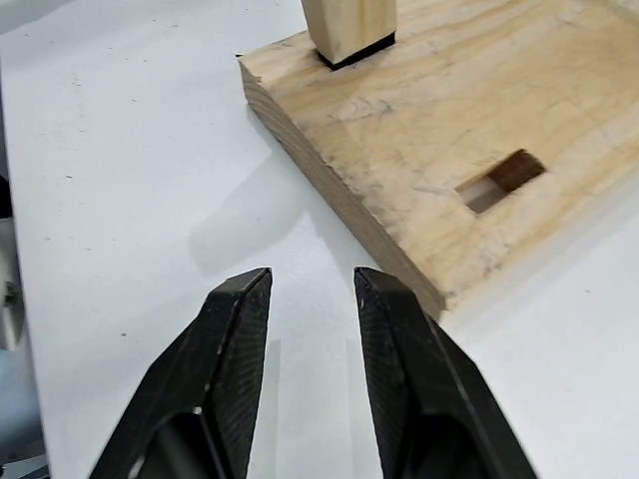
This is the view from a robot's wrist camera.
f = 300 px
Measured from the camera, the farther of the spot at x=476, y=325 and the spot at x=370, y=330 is the spot at x=476, y=325.
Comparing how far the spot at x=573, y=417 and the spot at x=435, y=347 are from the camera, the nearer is the spot at x=435, y=347.
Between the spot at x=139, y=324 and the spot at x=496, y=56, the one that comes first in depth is the spot at x=139, y=324.
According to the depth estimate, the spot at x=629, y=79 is 13.6 centimetres from the camera.
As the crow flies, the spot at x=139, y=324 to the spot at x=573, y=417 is 15.9 centimetres.
